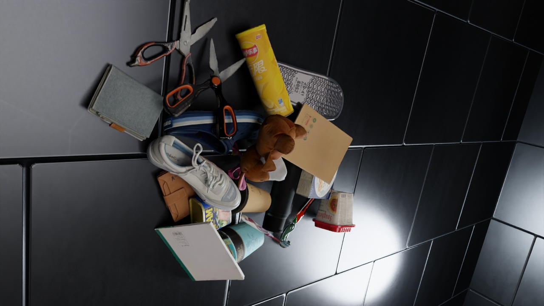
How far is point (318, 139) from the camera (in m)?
1.025
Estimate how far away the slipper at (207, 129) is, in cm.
87.6
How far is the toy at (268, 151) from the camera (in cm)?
90.7
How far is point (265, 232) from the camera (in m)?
1.026
